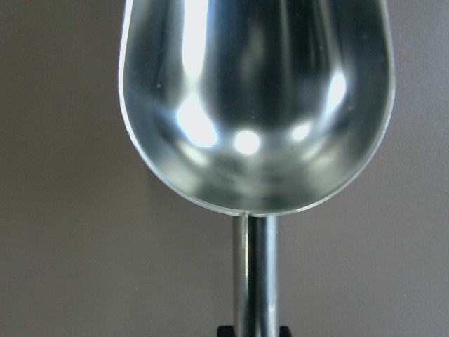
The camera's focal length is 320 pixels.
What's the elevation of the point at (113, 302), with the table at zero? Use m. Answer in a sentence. Its height is 0.000 m.
